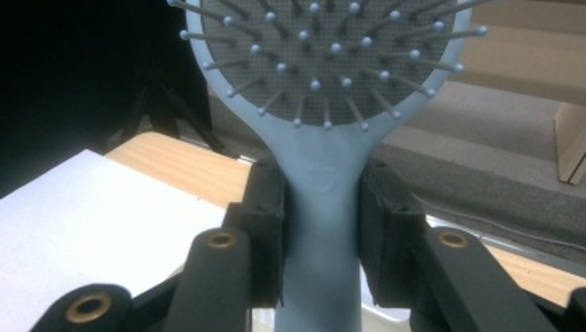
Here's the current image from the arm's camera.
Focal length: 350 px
- What's the difference between how far the point at (77, 180) is and how far the point at (463, 0) is from the camera? Roughly is fine.
- The point at (77, 180) is 334 millimeters farther back.
- Which object has the greater depth, the point at (389, 141) or the point at (259, 71)?
- The point at (389, 141) is further.
- What is the depth value of the point at (485, 153)? Roughly is fine.
- Depth: 1601 millimeters.
- What distance separates the point at (220, 55) from the point at (485, 153)? Roughly is fine.
- About 1762 millimeters apart.
- Estimate the camera's range to the point at (220, 55). Roughly is fine.
- I'd estimate 84 millimeters.
- I want to know how far the point at (257, 289) is from the camera. Roughly is fine.
- It's about 81 millimeters away.
- Estimate how far the point at (257, 289) lies from the point at (463, 0) in the physical scene. Roughly is fine.
- It comes to 80 millimeters.
